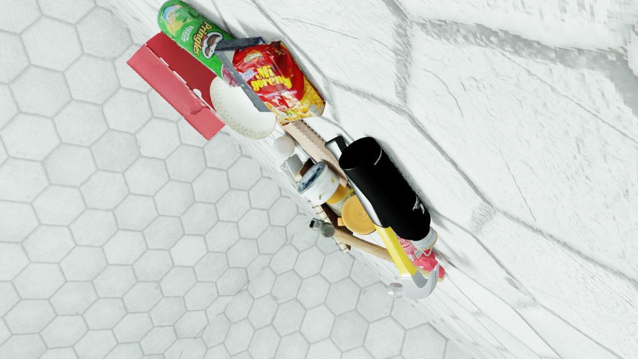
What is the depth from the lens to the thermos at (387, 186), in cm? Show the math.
Edges: (354, 141), (425, 250)
Physical span across the line of sight ≈ 19.6 cm
Span in pixels = √((425 − 354)² + (250 − 141)²) = 130 px
Focal length ≈ 460 px
Distance from the camera = focal length × physical span ÷ span in pixels = 460 × 19.6 ÷ 130 = 69.4 cm
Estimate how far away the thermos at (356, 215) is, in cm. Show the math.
Edges: (348, 198), (370, 233)
Physical span across the line of sight ≈ 8.9 cm
Span in pixels = √((370 − 348)² + (233 − 198)²) = 41 px
Distance from the camera = focal length × physical span ÷ span in pixels = 460 × 8.9 ÷ 41 = 99.9 cm
